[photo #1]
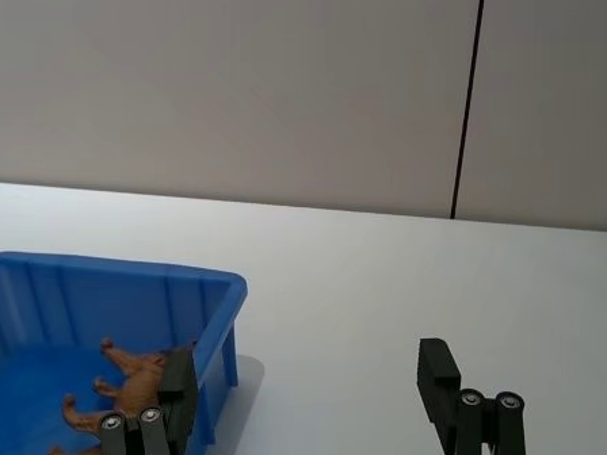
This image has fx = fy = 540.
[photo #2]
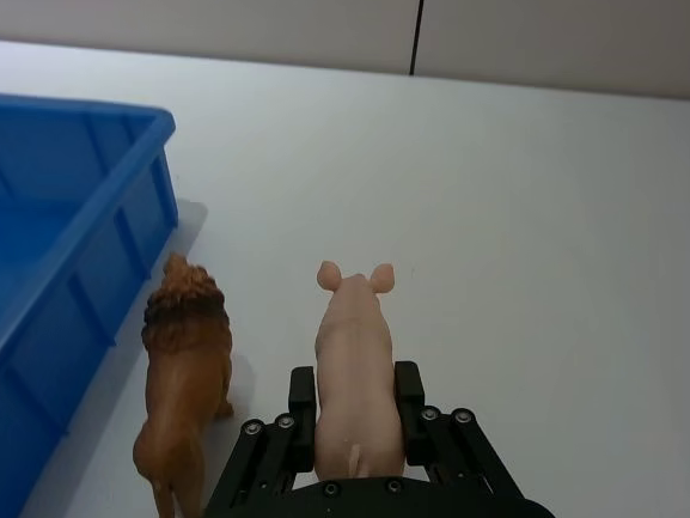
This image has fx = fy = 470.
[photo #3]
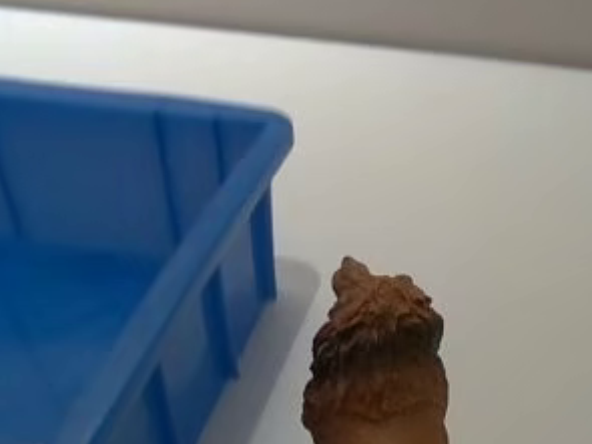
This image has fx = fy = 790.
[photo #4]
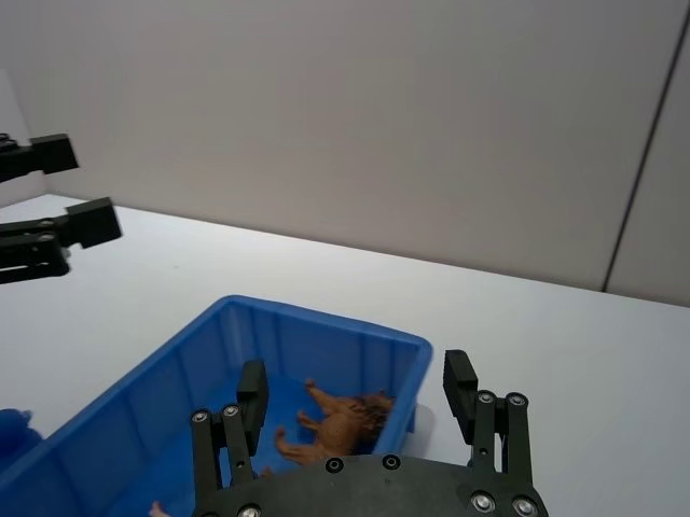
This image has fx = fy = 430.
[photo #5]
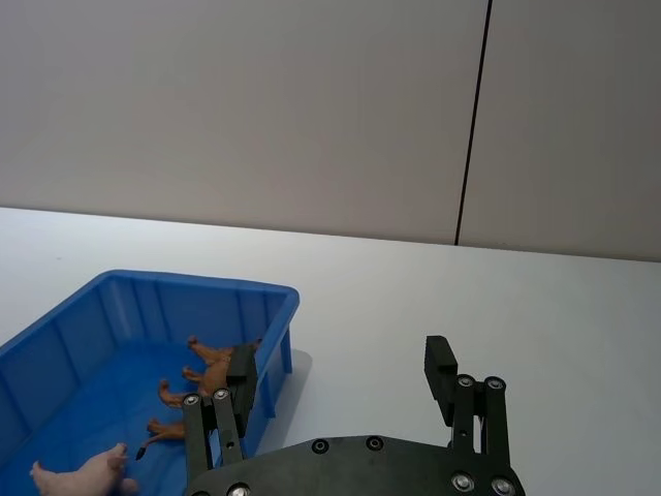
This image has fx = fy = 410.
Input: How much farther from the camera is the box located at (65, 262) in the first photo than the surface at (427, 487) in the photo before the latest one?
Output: 24.5 centimeters
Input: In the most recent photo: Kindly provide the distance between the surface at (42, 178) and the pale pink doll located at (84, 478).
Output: 58.3 centimeters
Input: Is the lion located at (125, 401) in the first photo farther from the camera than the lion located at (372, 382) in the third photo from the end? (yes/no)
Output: Yes
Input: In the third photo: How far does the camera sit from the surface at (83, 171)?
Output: 32.5 centimeters
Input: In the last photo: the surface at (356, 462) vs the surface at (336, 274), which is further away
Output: The surface at (336, 274)
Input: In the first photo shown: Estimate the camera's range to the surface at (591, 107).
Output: 48.3 centimeters
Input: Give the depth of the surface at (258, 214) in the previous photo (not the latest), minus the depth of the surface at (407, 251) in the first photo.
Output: 15.5 centimeters
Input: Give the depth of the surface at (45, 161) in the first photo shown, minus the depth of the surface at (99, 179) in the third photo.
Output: 29.8 centimeters
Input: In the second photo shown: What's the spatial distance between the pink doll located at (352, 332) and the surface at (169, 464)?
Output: 7.4 centimeters
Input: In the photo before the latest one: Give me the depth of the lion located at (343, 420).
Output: 28.7 centimeters
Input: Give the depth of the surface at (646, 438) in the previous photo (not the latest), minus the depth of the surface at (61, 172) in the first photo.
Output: -31.7 centimeters
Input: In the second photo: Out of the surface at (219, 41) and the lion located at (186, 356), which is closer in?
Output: The lion located at (186, 356)
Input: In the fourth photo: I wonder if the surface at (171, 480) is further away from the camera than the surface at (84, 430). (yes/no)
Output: Yes
